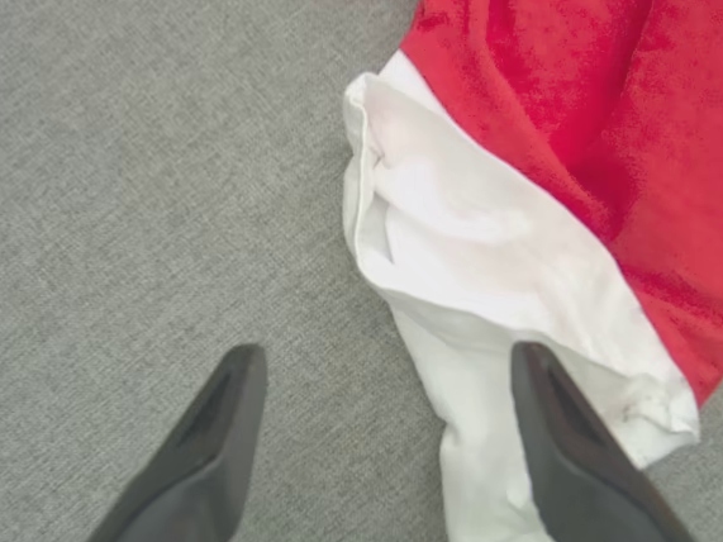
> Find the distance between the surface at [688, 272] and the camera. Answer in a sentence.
The camera is separated from the surface at [688, 272] by 14.4 cm.
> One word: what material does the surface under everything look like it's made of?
Fabric
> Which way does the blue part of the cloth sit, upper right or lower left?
The part at the upper right is red, not blue.
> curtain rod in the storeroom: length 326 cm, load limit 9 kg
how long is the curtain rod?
326 cm
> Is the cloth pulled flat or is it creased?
It's creased, with loose folds in it.
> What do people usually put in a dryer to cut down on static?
Dryer sheets
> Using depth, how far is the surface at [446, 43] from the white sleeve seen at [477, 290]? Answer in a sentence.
The Euclidean distance from the surface at [446, 43] to the white sleeve seen at [477, 290] measures 7.0 cm.
